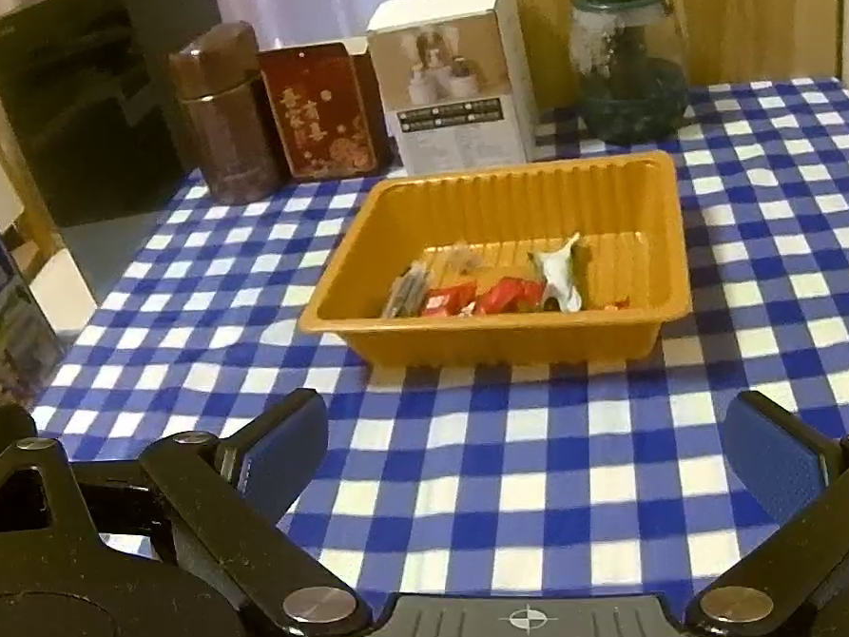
Question: Is the brown canister at <214, 75> neither left of the centre nor in the exact middle of the photo?
Answer: no

Question: Which side of the brown canister at <214, 75> do I nudge, right or left, so it ends up closer to the middle of the image?
Answer: left

Question: Should a planner that only sees the left half of the picture be able to grasp the orange tray at <621, 203>?
Answer: no

Question: In a per-half count of items, which half's total, right or left, does the orange tray at <621, 203> not add to?
Answer: left

